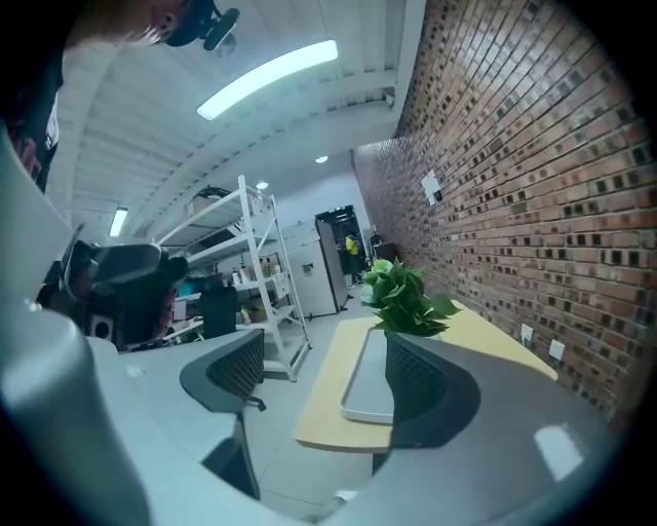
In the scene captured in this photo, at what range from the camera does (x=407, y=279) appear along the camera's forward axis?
0.34 meters

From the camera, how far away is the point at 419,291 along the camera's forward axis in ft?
1.09

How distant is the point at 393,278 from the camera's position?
13.63 inches
